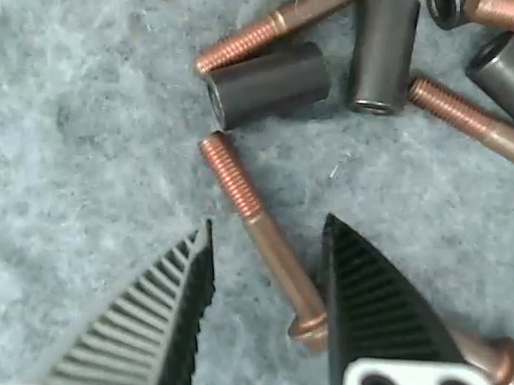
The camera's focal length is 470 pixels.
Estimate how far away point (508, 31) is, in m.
0.14
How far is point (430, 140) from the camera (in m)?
0.15
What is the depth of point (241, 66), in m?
0.14
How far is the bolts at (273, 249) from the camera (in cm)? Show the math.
Real size ~ 7.2 cm
Endpoints: (216, 133), (321, 348)
Size in pixels = sqrt((321 - 216)**2 + (348 - 133)**2) = 239 px
Distance = focal length * real size / size in pixels = 470 * 7.2 / 239 = 14.2 cm
